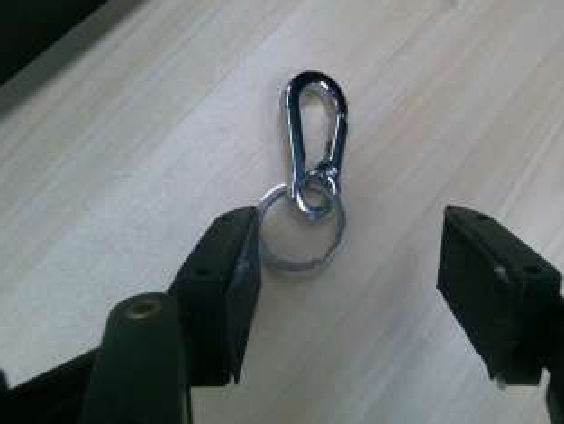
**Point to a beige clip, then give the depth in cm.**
Not in the image

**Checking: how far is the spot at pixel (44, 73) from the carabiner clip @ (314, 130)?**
8.7 centimeters

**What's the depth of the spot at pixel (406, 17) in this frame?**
14.4 centimeters

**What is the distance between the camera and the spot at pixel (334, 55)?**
13.9 centimeters

